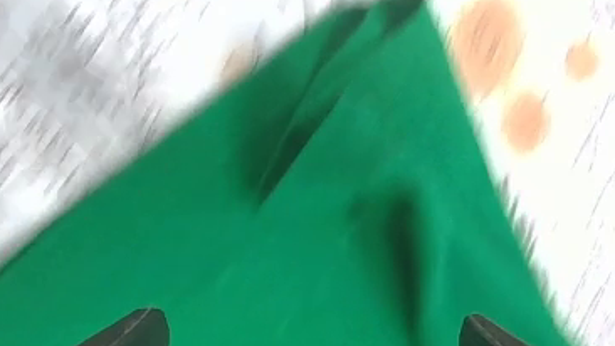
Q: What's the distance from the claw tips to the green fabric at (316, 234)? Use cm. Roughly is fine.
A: 9 cm
